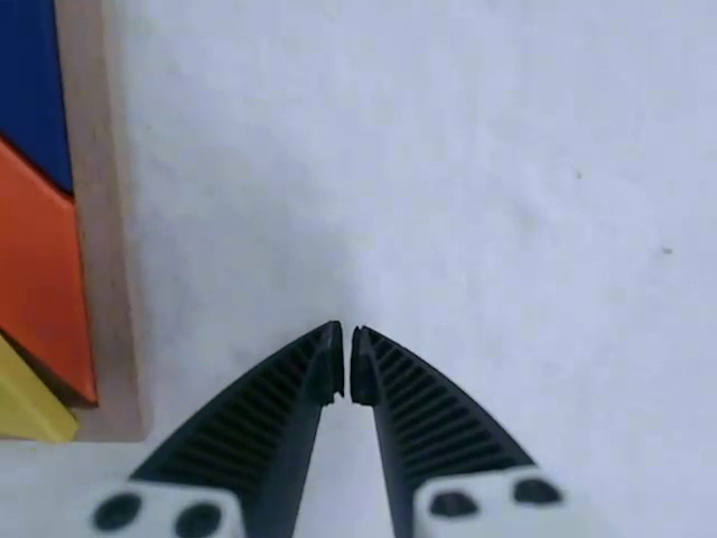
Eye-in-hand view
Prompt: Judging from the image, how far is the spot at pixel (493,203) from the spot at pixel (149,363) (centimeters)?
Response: 9.6 centimetres

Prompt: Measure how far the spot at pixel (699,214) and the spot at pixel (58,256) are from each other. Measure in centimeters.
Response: 14.9 centimetres

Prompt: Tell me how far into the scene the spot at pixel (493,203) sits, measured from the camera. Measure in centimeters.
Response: 12.1 centimetres

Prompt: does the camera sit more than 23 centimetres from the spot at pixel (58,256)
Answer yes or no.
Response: No

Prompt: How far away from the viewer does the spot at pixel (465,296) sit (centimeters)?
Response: 12.8 centimetres

